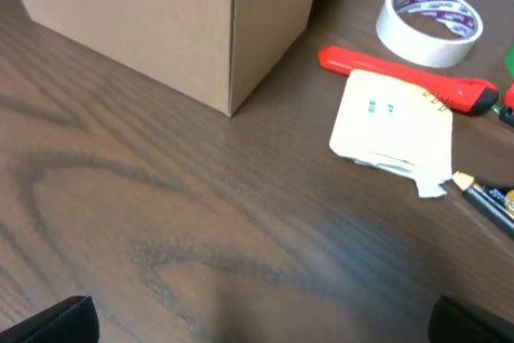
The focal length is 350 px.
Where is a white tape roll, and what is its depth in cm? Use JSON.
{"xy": [433, 52], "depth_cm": 29.9}
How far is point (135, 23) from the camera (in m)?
0.23
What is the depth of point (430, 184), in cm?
23.1
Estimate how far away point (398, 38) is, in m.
0.31
